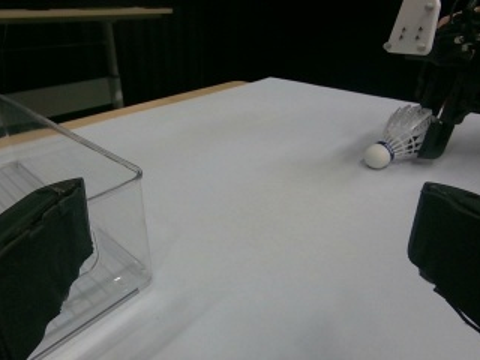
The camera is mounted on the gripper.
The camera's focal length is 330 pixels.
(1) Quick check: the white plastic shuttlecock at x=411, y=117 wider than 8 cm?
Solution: no
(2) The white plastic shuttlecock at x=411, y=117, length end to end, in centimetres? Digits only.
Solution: 8.1
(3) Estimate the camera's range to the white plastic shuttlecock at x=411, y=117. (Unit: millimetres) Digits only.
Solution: 350
